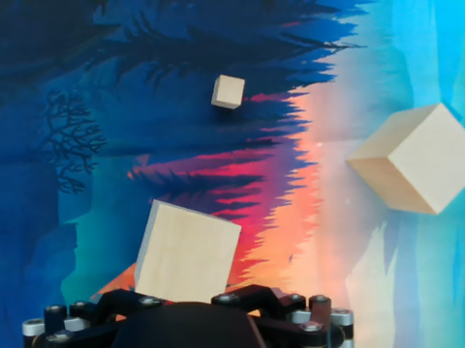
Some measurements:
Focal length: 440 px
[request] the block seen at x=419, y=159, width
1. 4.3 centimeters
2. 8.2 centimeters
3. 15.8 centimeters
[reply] 2
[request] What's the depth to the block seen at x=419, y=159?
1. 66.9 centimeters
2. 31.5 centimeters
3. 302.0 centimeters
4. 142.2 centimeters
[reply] 2
